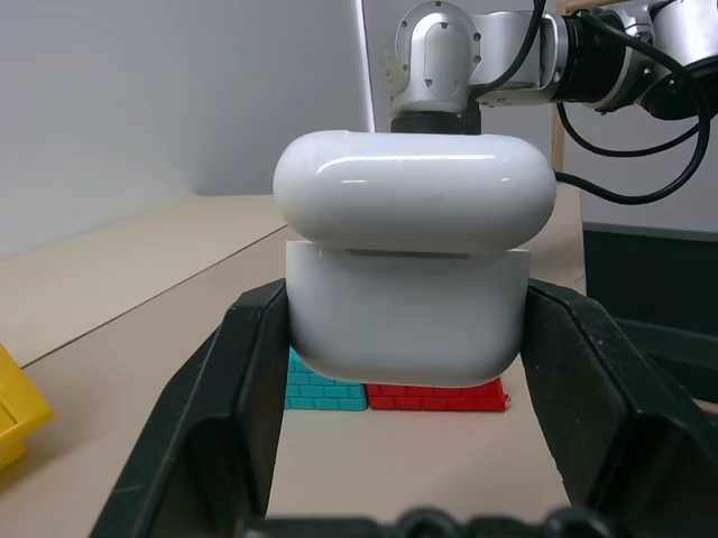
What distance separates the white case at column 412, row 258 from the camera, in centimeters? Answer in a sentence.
In camera coordinates, the white case at column 412, row 258 has a depth of 8.6 centimeters.
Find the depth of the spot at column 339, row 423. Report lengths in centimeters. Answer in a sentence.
From where the picture was taken, the spot at column 339, row 423 is about 23.1 centimeters away.
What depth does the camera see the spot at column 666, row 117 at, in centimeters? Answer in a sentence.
The spot at column 666, row 117 sits 31.1 centimeters from the camera.
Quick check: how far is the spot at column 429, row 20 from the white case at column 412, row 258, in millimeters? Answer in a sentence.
The distance from the spot at column 429, row 20 to the white case at column 412, row 258 is 245 millimeters.
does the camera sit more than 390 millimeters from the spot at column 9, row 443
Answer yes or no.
No.
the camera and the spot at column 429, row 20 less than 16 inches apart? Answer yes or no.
Yes.
